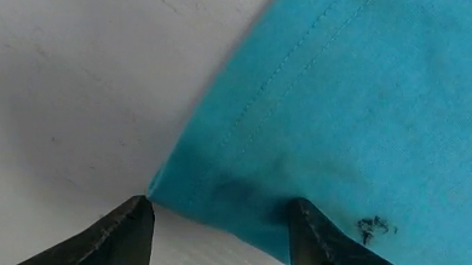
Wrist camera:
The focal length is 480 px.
**Sideways move to line up with the cloth at <429, 85>, please.**
right 5.9 cm

**How much reach is still needed along the approach axis to get level with the cloth at <429, 85>?**
1.7 cm

